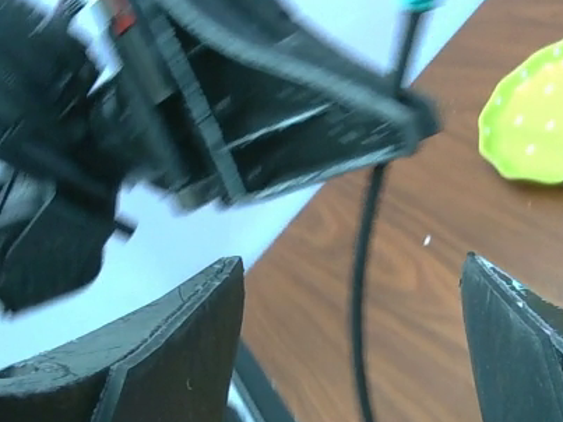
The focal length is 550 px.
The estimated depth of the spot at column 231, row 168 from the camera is 0.213 meters.
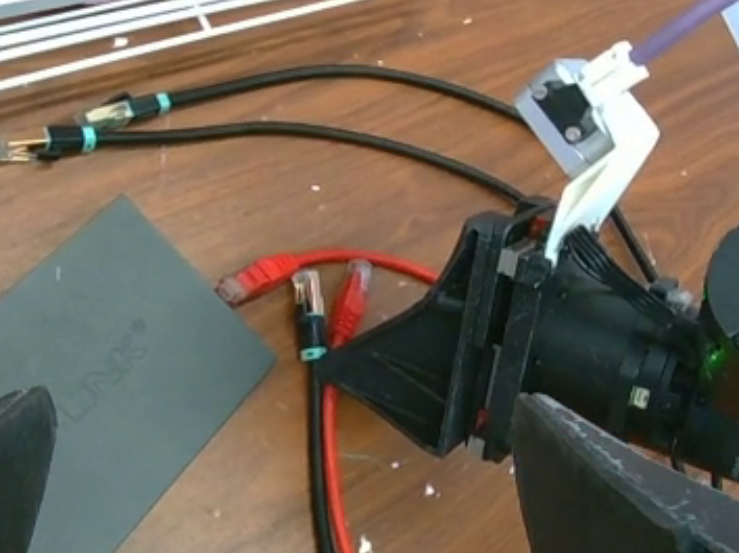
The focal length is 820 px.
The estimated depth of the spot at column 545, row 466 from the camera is 0.126 meters.
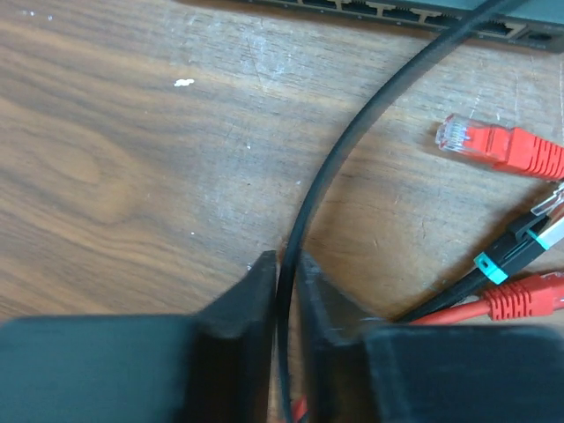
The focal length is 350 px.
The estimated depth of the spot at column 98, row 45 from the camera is 0.156 meters.
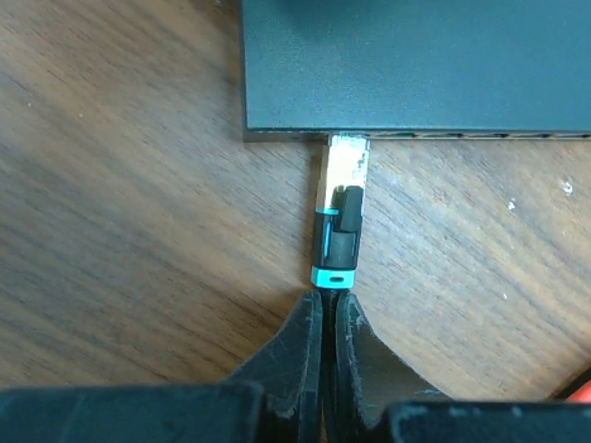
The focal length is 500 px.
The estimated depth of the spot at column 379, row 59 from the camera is 0.129 meters.
